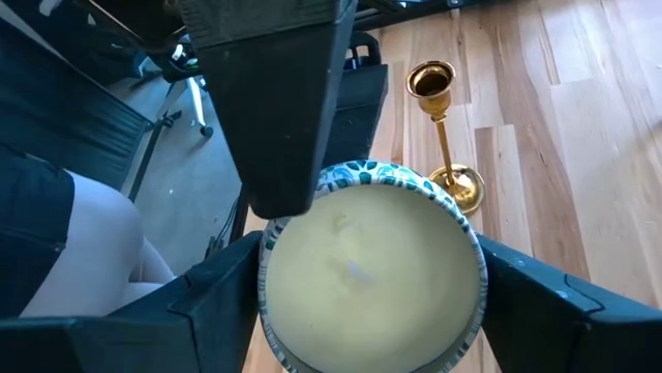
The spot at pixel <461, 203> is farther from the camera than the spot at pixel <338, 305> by 27.8 centimeters.
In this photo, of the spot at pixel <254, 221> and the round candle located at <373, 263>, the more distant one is the spot at pixel <254, 221>.
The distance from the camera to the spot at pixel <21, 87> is 161.4 centimeters.
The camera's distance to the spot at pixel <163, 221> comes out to 178.1 centimeters.
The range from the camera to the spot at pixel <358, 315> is 9.6 centimeters.
